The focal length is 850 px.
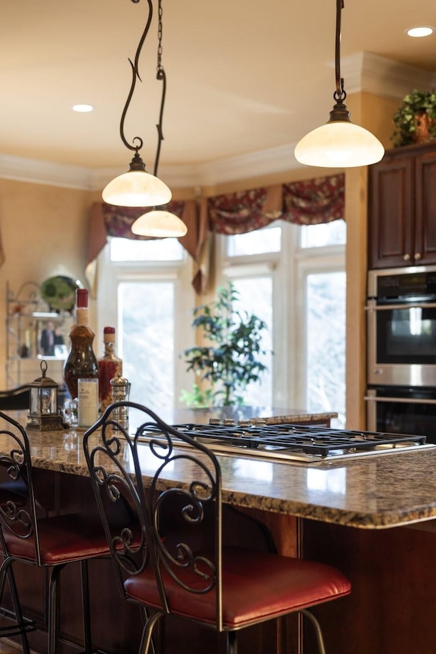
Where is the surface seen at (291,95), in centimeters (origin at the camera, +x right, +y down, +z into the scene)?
(46, -144, 530)

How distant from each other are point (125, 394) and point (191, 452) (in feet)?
2.39

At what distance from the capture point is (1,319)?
22.8 ft

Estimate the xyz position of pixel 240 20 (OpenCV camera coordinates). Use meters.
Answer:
(0.11, -1.47, 4.09)

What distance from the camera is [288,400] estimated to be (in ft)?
22.5

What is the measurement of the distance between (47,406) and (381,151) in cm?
158

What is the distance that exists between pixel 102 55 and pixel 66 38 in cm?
29

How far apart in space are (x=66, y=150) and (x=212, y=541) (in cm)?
492

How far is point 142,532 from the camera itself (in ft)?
6.16

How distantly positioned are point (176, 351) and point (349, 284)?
114 inches

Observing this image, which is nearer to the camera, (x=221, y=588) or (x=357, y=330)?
(x=221, y=588)

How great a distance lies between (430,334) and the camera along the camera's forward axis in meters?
4.57

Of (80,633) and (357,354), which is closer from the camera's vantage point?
(80,633)

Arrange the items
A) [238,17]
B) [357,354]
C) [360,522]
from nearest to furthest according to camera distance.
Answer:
[360,522], [238,17], [357,354]

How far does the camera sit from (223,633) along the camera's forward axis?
7.66ft

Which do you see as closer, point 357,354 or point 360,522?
point 360,522

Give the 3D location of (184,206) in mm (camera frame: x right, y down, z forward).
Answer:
(-288, -1047, 7410)

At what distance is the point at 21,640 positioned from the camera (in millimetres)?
2920

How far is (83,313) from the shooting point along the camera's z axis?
10.9 ft

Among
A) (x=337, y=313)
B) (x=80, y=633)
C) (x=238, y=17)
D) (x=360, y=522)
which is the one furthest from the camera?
(x=337, y=313)

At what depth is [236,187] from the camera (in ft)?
23.7

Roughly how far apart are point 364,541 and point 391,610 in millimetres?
173

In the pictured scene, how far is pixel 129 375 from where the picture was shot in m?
7.65
